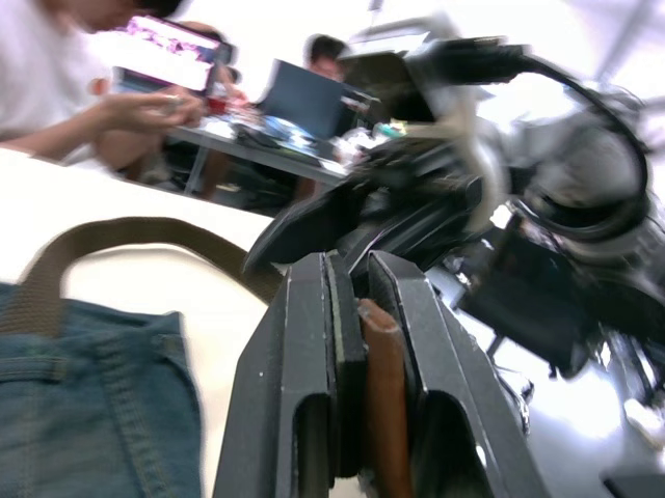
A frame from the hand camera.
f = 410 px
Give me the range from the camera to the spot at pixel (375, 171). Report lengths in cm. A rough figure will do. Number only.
18

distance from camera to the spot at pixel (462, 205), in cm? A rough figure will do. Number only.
18

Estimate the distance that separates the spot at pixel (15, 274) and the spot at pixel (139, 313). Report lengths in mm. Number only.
91

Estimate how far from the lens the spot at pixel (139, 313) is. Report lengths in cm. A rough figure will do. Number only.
27

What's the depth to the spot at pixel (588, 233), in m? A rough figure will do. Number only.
0.28

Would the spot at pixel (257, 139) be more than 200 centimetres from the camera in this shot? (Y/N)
N

